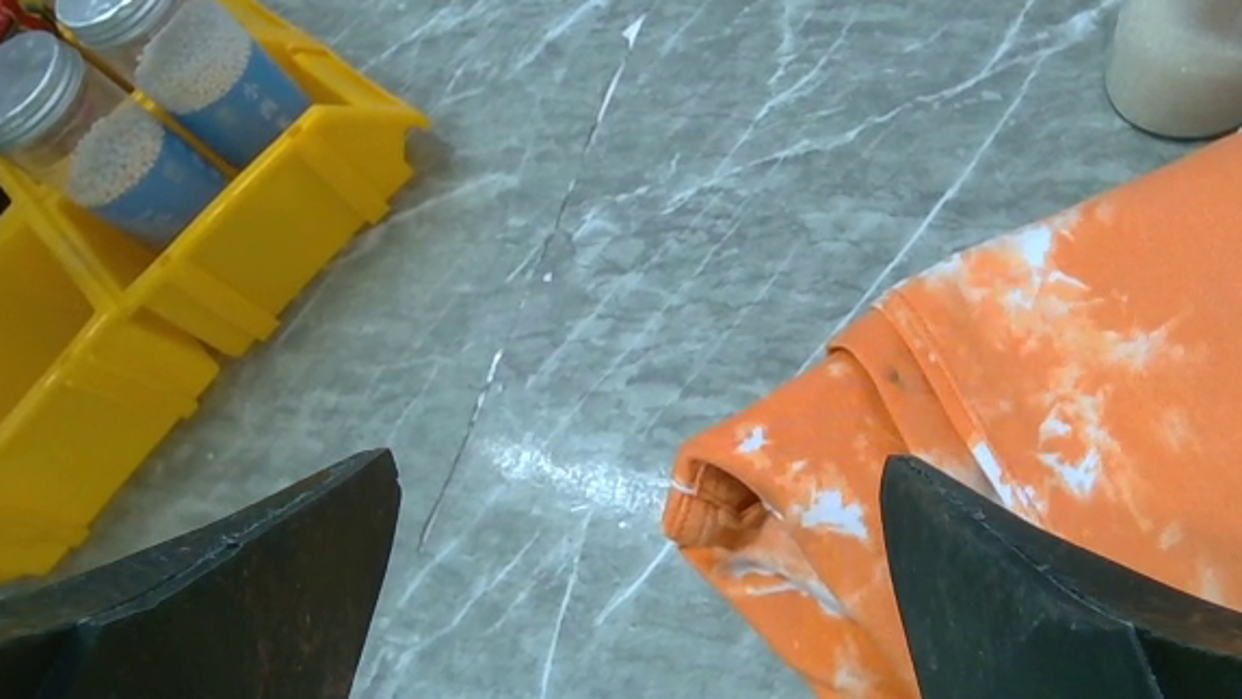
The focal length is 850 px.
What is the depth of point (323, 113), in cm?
42.0
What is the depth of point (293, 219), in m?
0.445
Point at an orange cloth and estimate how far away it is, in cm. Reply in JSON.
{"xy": [1119, 368], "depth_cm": 29.5}
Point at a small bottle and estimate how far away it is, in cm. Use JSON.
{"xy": [33, 102], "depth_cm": 36.9}
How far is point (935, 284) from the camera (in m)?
0.327
